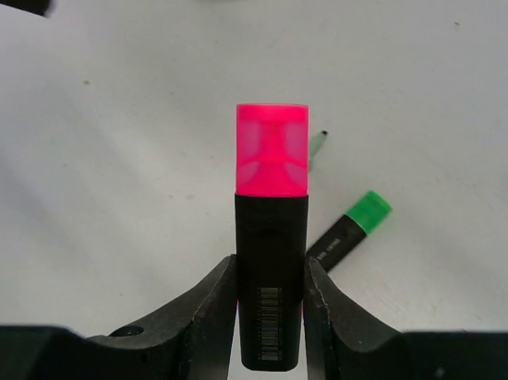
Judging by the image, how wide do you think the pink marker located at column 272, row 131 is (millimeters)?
It's about 25 millimeters across.
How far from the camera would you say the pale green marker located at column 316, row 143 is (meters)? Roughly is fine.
I'd say 0.34 meters.
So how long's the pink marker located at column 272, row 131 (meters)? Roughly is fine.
Estimated 0.10 meters.
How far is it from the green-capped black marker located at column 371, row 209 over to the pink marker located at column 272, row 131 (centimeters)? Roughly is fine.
About 19 centimeters, straight-line.
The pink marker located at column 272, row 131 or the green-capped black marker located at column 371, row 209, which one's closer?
That's the pink marker.
